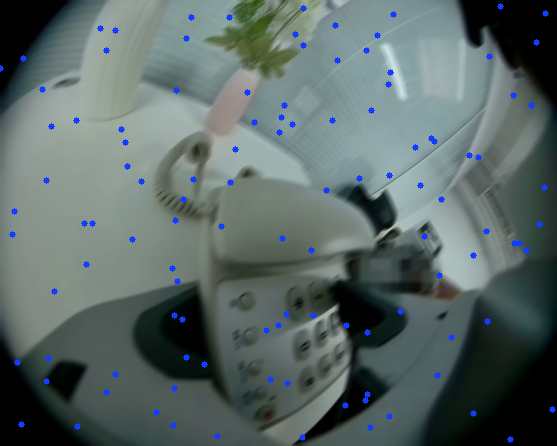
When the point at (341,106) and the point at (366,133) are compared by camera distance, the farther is the point at (366,133).
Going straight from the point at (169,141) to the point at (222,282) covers 197 millimetres.
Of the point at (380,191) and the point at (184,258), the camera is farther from the point at (380,191).
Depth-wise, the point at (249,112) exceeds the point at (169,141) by 175 millimetres.
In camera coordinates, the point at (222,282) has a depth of 70 millimetres.
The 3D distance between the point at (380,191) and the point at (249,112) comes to 1090 millimetres.
